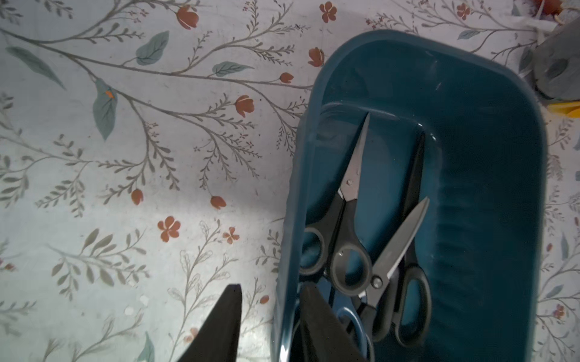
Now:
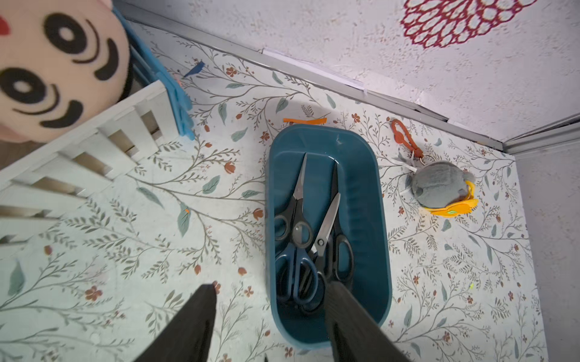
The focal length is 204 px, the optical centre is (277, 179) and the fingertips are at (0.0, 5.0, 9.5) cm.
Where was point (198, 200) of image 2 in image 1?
[130, 76]
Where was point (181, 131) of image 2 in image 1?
out of view
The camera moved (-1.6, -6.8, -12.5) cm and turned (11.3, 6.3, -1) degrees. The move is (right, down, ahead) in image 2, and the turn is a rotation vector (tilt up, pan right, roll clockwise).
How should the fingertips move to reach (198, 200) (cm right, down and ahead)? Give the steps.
Match in image 1: (130, 76)
Lens distortion: small
With the camera's turn undone = (130, 76) rotated by (-11.3, -6.3, 1) degrees = (108, 113)
Parallax in x = 108 - 198 = -90 px
Pixels from centre = 108 - 277 = -169 px
Depth = (focal length · move right - pixels from centre · move ahead) / parallax = (204 · (-1.6) - (-169) · (-12.5)) / (-90) = (-326.4 - 2112.5) / (-90) = -2438.9 / (-90) = 27.1 cm
Right of the camera = (x - centre x) · depth / focal length = (198 - 277) · 27.1 / 204 = -10.5 cm
Down from the camera = (y - centre y) · depth / focal length = (200 - 179) · 27.1 / 204 = 2.8 cm
From the fingertips = (right, down, depth) - fingertips = (-10.5, 2.8, 27.1) - (0.0, 5.0, 9.5) = (-10.5, -2.2, 17.6) cm
Between the fingers? no
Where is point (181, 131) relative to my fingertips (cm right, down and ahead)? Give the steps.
Match in image 1: out of view, so can't triangulate
Depth ≈ 26.5 cm
Right of the camera ≈ -12.4 cm
Down from the camera ≈ -5.9 cm
From the fingertips = (right, down, depth) - fingertips = (-12.4, -5.9, 26.5) - (0.0, 5.0, 9.5) = (-12.4, -10.9, 17.0) cm
Between the fingers? no
